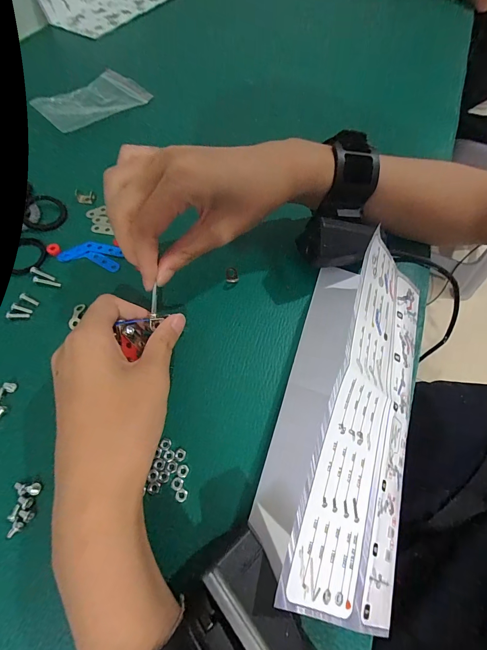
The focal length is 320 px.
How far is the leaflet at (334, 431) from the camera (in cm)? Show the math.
Opposite edges: (378, 229), (339, 626)
Actual size ~ 25.4 cm
Size in the image = sqrt((378 - 339)**2 + (626 - 229)**2) = 399 px
Distance = focal length * actual size / size in the image = 320 * 25.4 / 399 = 20.4 cm
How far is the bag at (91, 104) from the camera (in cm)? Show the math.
Opposite edges: (29, 104), (152, 97)
Actual size ~ 14.5 cm
Size in the image = sqrt((152 - 29)**2 + (104 - 97)**2) = 123 px
Distance = focal length * actual size / size in the image = 320 * 14.5 / 123 = 37.7 cm
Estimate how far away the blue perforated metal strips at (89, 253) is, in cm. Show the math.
Opposite edges: (57, 255), (119, 267)
Actual size ~ 5.5 cm
Size in the image = sqrt((119 - 57)**2 + (267 - 255)**2) = 63 px
Distance = focal length * actual size / size in the image = 320 * 5.5 / 63 = 27.9 cm
